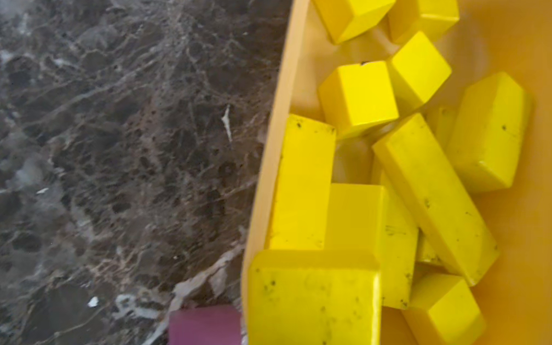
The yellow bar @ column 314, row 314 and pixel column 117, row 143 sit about 0.14 metres from each other.
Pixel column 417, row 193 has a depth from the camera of 0.19 metres.
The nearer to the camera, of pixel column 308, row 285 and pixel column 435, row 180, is pixel column 308, row 285.
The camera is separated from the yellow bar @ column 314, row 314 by 0.08 metres.
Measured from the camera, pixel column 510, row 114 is 0.20 metres away.
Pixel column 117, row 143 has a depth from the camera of 0.19 metres.
